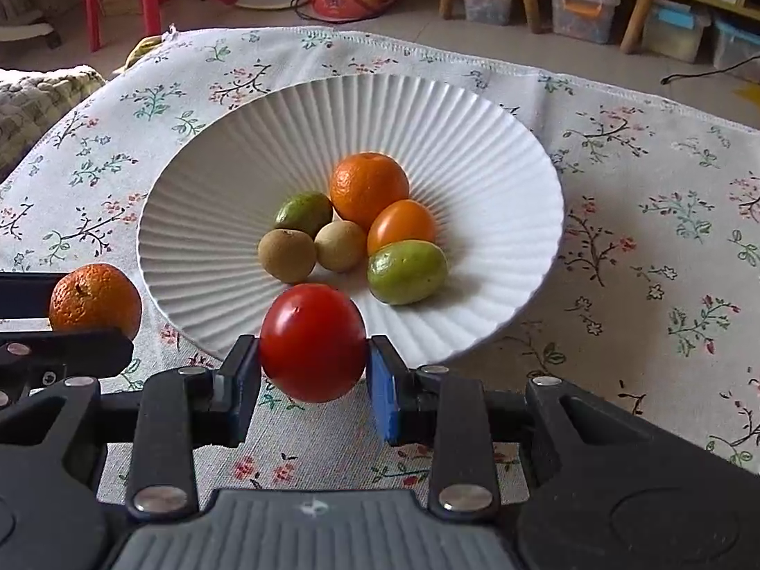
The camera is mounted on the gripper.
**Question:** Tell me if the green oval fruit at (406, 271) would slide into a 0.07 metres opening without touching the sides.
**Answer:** yep

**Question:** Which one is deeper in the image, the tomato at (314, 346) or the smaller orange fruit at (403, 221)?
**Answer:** the smaller orange fruit

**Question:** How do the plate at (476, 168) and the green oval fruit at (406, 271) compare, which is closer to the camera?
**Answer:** the green oval fruit

